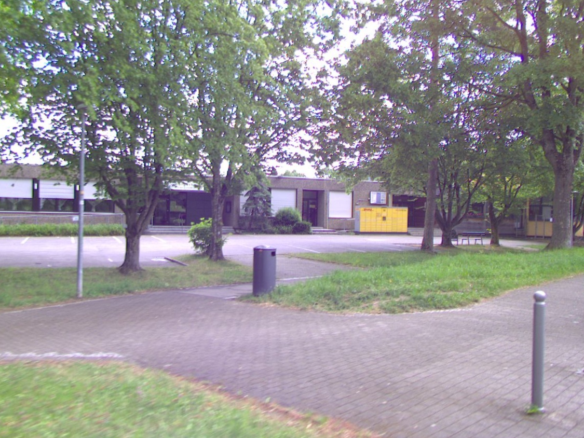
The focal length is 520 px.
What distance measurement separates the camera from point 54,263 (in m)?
17.7

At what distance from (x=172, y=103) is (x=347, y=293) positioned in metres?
5.47

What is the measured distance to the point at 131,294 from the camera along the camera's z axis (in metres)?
11.1

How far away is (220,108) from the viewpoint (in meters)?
13.6

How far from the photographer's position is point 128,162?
13229 millimetres

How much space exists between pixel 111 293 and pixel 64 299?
3.96ft

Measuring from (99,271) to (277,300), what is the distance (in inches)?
289

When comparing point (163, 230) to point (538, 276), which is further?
point (163, 230)

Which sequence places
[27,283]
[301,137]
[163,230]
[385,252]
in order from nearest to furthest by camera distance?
[27,283] → [301,137] → [385,252] → [163,230]

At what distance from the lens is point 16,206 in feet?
121

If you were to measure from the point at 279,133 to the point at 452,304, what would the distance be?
1150cm

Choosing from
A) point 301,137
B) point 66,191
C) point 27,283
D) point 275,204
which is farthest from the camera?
point 275,204

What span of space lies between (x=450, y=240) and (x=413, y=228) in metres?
11.1

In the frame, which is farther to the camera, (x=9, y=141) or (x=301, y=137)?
(x=301, y=137)

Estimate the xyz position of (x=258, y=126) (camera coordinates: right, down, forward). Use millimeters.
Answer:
(-1198, -3140, 18190)

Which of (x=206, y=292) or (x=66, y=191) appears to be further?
(x=66, y=191)

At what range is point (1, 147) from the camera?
12364 mm

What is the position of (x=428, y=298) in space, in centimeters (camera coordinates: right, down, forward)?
(228, 128, 893)

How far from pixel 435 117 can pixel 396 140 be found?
4.11m

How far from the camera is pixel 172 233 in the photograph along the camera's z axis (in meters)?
34.9

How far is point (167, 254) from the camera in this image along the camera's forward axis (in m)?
23.1

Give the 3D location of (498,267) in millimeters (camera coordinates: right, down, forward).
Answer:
(4408, 1003, 11528)

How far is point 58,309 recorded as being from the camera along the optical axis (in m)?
9.14
